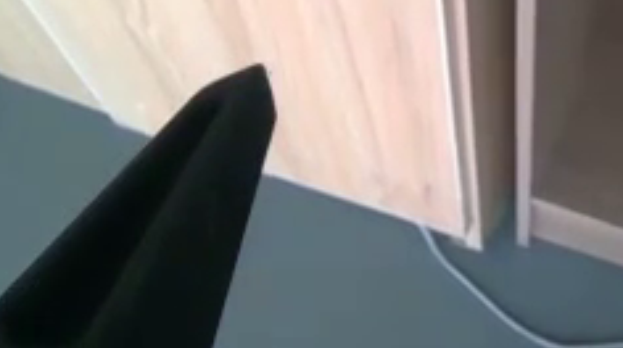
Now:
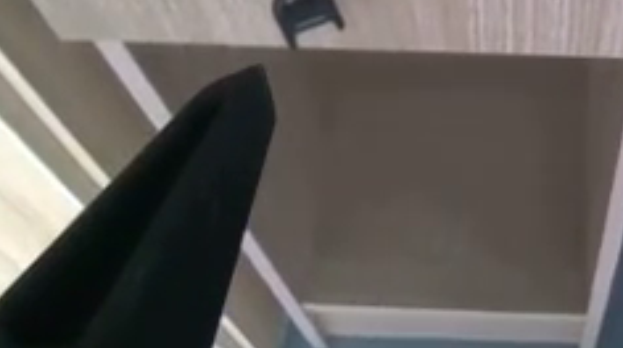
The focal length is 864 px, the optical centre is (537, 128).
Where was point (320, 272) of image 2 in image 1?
[551, 174]
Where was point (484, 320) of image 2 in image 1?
out of view
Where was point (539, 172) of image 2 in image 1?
out of view
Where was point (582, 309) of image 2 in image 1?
out of view
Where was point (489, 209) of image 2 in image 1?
out of view
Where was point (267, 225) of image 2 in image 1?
[537, 120]
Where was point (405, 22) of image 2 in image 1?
out of view
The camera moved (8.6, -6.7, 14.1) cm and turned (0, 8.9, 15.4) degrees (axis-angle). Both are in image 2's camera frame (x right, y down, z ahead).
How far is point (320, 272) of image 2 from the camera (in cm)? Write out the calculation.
Same point in image 1: (551, 174)
Lens distortion: small
With the camera's turn undone = (551, 174) rotated by (0, -8.9, -15.4) degrees = (430, 187)
Shift in x = 430 - 320 = 110 px
Pixels from centre = 430 - 537 = -107 px
Depth = (focal length * move right - pixels from centre * move ahead) / shift = (864 * 8.6 - (-107) * 14.1) / 110 = (7430.4 - (-1508.7)) / 110 = 8939.1 / 110 = 81.3 cm
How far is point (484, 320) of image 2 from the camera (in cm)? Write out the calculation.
Same point in image 1: out of view, so can't triangulate
Depth ≈ 81.7 cm
